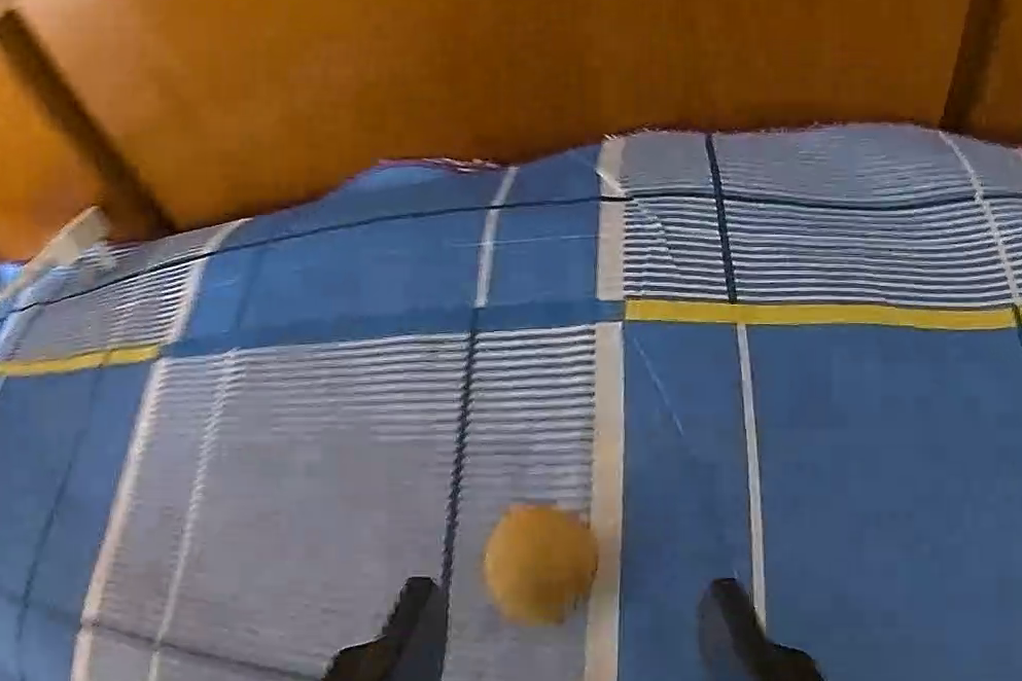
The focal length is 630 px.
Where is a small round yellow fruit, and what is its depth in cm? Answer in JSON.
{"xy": [539, 564], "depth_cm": 13.7}
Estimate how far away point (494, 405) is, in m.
0.175
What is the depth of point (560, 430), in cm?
16.9
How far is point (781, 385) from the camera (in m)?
0.164
